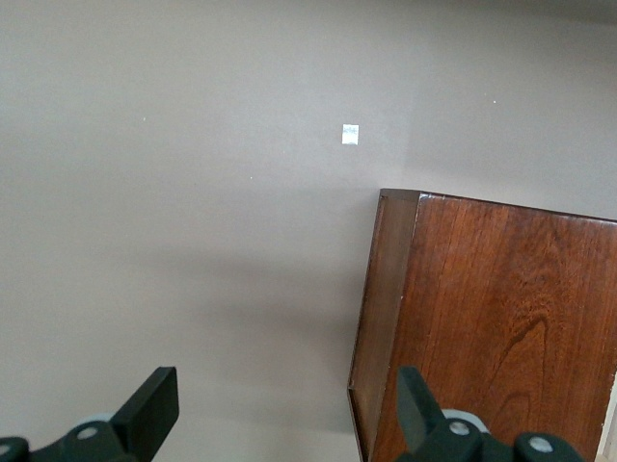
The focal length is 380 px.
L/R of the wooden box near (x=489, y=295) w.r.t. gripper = Right.
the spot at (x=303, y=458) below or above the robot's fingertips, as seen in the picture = Below.
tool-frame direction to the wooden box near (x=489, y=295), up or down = Down.
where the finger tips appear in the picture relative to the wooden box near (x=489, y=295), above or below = Below.
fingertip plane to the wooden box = 23.0 cm.
